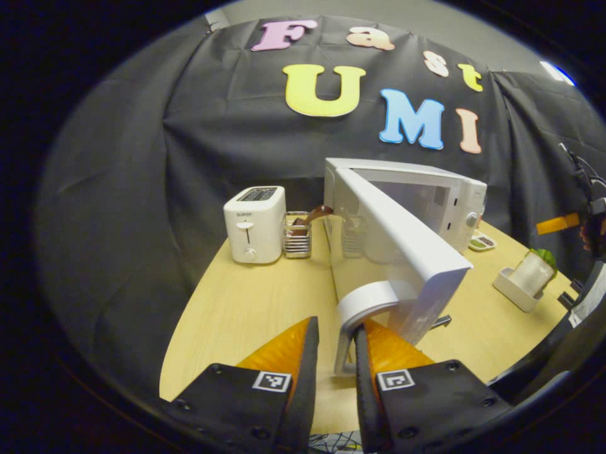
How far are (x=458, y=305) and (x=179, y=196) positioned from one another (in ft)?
3.465

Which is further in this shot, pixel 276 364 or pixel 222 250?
pixel 222 250

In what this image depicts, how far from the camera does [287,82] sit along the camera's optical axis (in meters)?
0.601

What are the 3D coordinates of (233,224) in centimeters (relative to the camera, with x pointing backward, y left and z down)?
(-46.0, 16.6, -0.7)

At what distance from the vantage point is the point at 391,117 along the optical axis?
69.2cm

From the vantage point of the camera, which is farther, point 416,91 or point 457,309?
point 416,91

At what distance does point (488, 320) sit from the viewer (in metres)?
0.241

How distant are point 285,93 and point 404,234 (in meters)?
0.793

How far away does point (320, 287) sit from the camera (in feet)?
1.402

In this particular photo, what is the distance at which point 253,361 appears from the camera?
0.266 ft

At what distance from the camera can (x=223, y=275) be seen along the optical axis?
469mm

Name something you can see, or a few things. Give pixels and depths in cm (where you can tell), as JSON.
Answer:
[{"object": "wire rack", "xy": [297, 235]}, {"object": "door", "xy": [396, 252], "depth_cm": 12.4}, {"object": "white toaster", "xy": [254, 223], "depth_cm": 46.3}]

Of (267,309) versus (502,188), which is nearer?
(267,309)

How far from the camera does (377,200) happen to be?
197 mm

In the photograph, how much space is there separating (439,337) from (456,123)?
3.545 ft

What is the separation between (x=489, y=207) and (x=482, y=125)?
571 mm

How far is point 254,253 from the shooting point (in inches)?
19.39

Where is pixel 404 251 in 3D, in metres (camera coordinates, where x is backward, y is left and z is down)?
(-0.113, -0.063, 0.018)
